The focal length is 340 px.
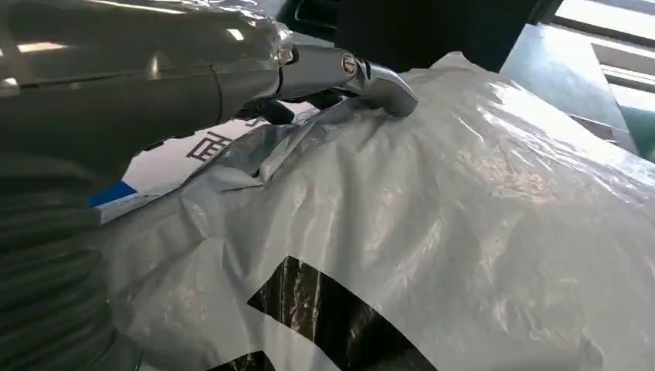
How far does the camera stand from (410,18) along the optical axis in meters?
0.249

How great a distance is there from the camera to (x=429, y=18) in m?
0.244
